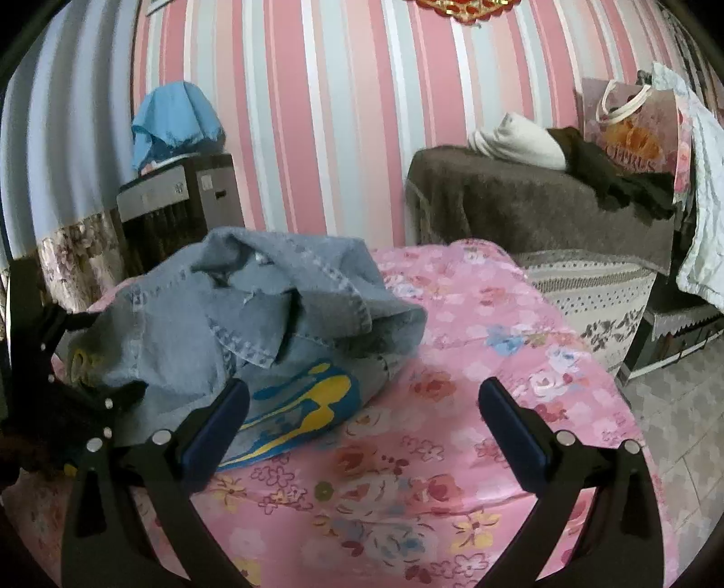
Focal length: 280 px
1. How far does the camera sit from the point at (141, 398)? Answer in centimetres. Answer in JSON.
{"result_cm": 16.5}
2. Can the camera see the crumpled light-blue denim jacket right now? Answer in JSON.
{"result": true}
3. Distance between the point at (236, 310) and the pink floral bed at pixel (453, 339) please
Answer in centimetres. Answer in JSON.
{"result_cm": 20.4}
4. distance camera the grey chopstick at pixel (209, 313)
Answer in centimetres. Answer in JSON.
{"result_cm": null}
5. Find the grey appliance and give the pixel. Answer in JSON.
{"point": [176, 190]}
